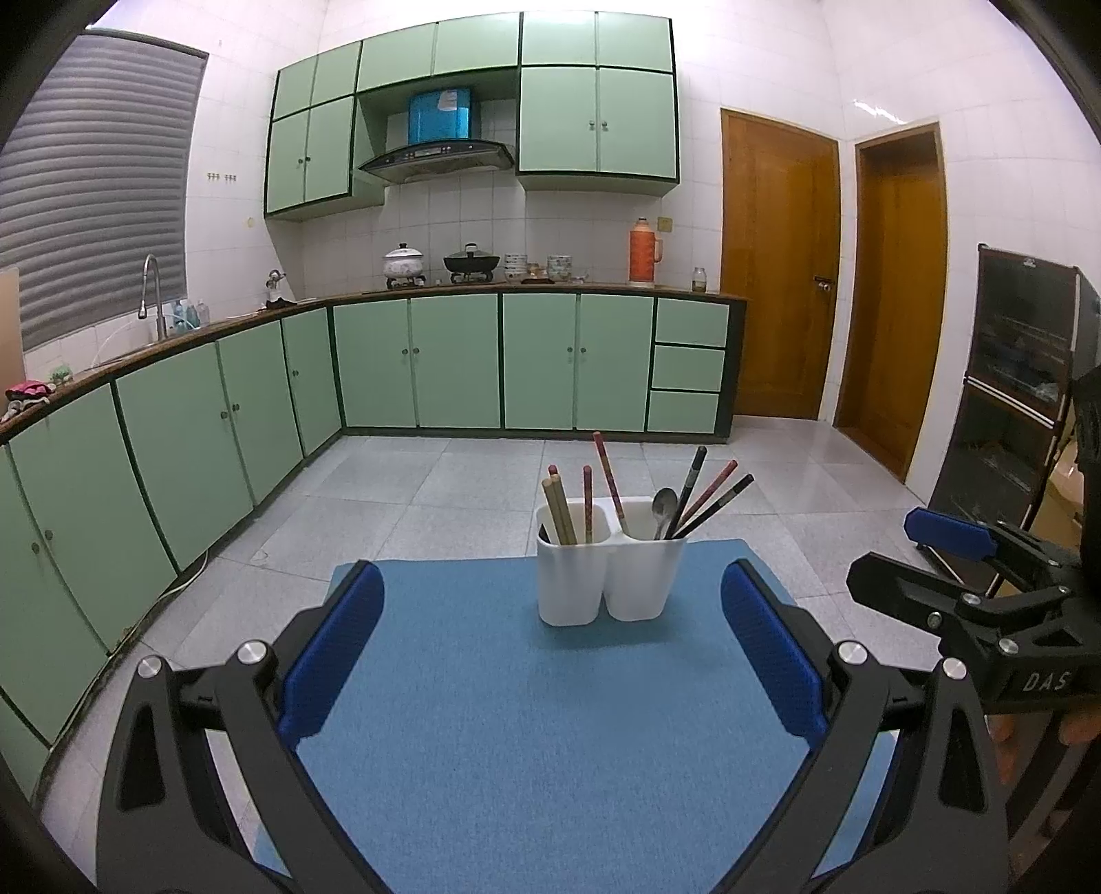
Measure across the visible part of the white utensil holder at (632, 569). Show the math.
True size ~ 13.9 cm
Edge pixels: (537, 563), (679, 558)
Apparent size = sqrt((679 - 537)**2 + (563 - 558)**2) = 142 px
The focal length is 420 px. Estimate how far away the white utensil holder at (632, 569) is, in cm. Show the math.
Distance = focal length * true size / apparent size = 420 * 13.9 / 142 = 41.1 cm
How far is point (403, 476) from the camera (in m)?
1.80
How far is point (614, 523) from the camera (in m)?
0.40
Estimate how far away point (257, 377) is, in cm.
140.4
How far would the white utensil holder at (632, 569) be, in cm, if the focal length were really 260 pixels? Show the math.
Distance = focal length * true size / apparent size = 260 * 13.9 / 142 = 25.5 cm
